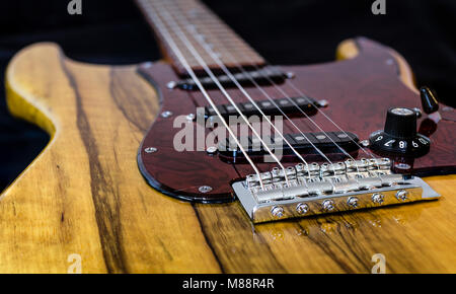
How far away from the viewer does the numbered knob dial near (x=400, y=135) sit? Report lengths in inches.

About 13.5 in from the camera.

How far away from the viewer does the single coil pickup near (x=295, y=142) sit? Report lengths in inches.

About 13.9 in from the camera.

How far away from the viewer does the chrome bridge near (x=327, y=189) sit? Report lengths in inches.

About 12.4 in from the camera.

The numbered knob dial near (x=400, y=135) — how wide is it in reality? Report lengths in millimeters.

Roughly 26 mm.

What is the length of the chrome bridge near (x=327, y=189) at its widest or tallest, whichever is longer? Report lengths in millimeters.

Looks like 85 mm.

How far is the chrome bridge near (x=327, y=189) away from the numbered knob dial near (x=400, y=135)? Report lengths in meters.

~0.052 m

